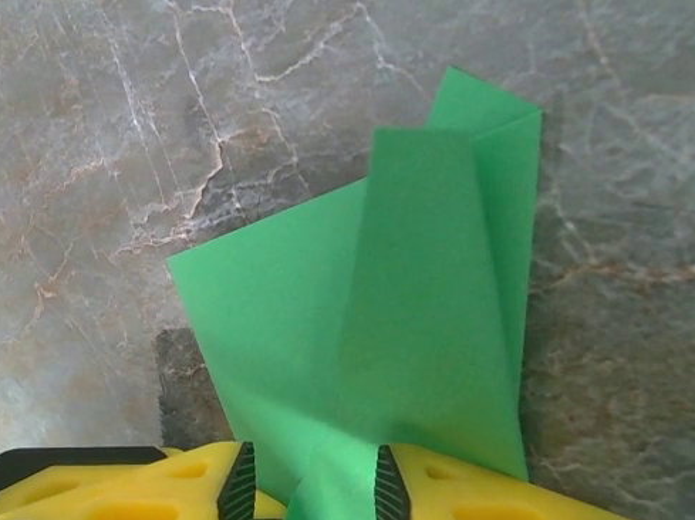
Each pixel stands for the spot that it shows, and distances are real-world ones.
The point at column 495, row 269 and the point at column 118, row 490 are 5.6 cm apart.
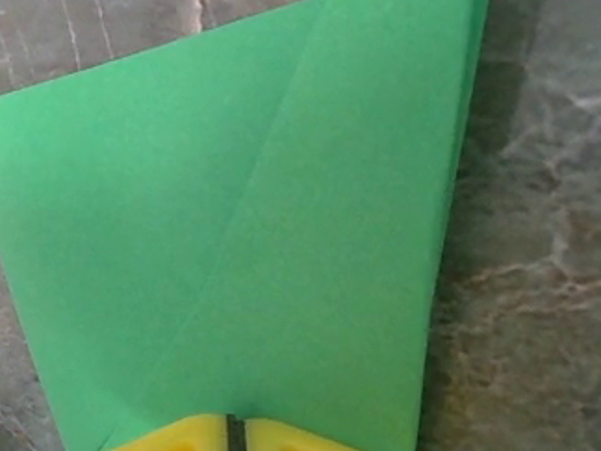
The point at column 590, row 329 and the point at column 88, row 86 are 6.2 cm apart.
